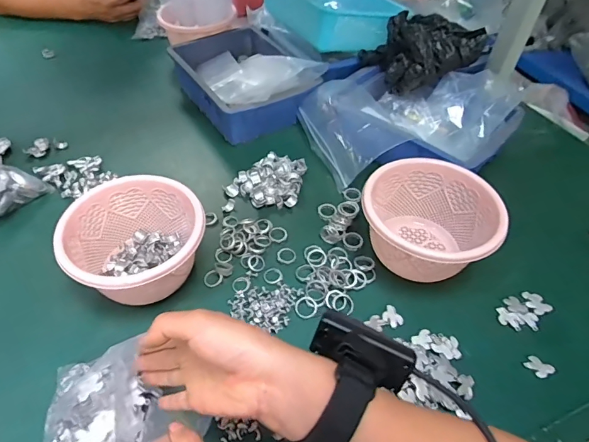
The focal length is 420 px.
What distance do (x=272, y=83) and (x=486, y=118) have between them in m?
0.314

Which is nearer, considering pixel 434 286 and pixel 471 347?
pixel 471 347

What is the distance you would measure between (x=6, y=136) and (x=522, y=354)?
0.790m

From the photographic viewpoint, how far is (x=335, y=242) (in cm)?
53.2

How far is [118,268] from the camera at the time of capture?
1.559 feet

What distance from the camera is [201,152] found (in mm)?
660

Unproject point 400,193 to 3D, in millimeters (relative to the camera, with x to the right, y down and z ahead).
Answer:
(135, -35, 541)

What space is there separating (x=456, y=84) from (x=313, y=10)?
242mm

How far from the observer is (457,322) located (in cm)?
46.5

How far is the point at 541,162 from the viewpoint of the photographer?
674 mm

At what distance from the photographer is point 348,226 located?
0.544 m

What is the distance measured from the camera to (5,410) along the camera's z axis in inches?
15.33

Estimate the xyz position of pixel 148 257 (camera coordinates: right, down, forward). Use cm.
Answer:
(-17.2, 4.3, 48.3)

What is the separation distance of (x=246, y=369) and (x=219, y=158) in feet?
1.465

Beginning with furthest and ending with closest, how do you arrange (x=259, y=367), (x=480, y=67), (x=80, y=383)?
(x=480, y=67), (x=80, y=383), (x=259, y=367)

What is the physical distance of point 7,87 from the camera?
0.749m

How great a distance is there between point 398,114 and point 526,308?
359 mm

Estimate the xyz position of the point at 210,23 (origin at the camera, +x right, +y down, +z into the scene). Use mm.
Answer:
(-155, -362, 757)

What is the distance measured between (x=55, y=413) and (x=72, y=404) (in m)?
0.015

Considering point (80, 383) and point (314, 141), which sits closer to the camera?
point (80, 383)

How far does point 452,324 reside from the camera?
463 mm

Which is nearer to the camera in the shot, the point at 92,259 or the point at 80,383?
the point at 80,383

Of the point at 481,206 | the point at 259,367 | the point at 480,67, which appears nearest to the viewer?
the point at 259,367
